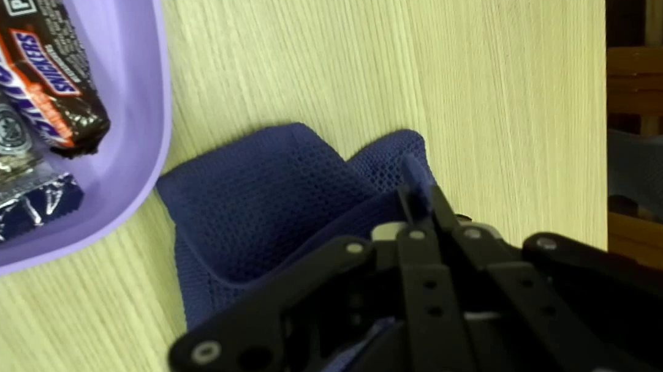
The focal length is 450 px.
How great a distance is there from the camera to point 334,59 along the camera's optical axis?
0.945ft

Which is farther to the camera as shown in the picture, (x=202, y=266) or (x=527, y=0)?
(x=527, y=0)

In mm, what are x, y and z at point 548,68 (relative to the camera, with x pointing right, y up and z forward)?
(209, 113, 426)

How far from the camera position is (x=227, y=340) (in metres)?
0.09

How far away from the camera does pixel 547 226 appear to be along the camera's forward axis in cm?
49.0

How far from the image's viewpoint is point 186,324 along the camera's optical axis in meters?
0.27

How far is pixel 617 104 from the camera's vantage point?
1.19 m

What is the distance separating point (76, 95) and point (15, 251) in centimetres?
7.2

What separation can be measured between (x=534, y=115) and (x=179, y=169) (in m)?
0.34

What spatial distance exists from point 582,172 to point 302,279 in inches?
19.46

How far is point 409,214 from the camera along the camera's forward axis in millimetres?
147

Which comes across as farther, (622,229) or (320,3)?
(622,229)

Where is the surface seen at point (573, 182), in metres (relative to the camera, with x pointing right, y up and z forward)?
(0.271, 0.005, 0.500)

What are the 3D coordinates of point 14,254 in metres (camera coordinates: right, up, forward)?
(-0.132, -0.028, 0.191)

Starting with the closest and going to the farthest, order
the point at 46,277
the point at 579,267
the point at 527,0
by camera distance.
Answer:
the point at 579,267
the point at 46,277
the point at 527,0

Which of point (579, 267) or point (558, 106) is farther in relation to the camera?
point (558, 106)

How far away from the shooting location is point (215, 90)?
9.90 inches

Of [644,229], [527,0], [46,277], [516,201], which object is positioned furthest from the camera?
[644,229]

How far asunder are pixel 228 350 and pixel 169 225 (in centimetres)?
18.2

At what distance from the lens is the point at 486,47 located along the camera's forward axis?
0.37m

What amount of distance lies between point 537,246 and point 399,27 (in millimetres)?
229

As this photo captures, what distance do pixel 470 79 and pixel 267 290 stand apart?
1.022 feet

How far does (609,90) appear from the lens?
118.4cm
